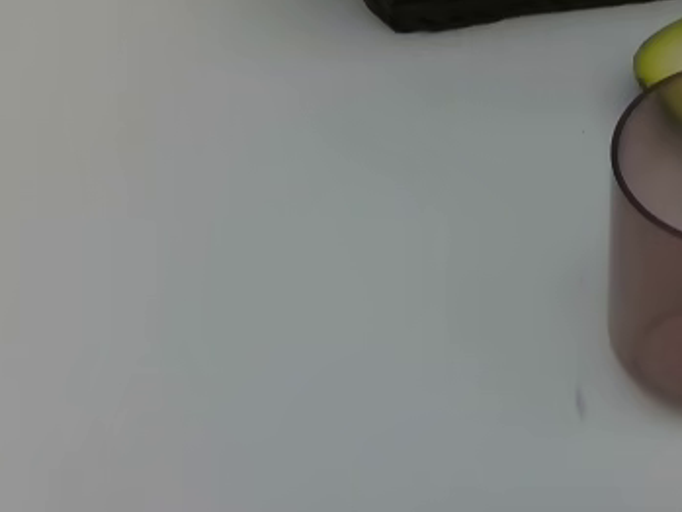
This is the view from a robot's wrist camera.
**For this image, determine the depth of point (x=268, y=317). I need it in inches.**
15.9

**What distance separates point (x=24, y=73) from the camera? I need it in inches.**
19.3

**Say the depth of point (x=448, y=278). I need it in inches.**
16.1

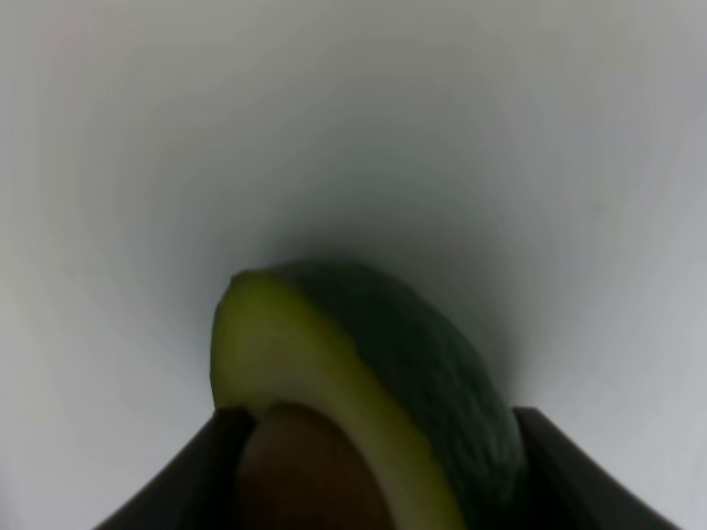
**For this image, determine the depth of point (x=72, y=454). I need it in inches.**
5.9

**What distance separates point (x=320, y=50) from the camera? I need it in inches.**
3.7

**Say the depth of point (x=491, y=64). I need it in inches.**
3.6

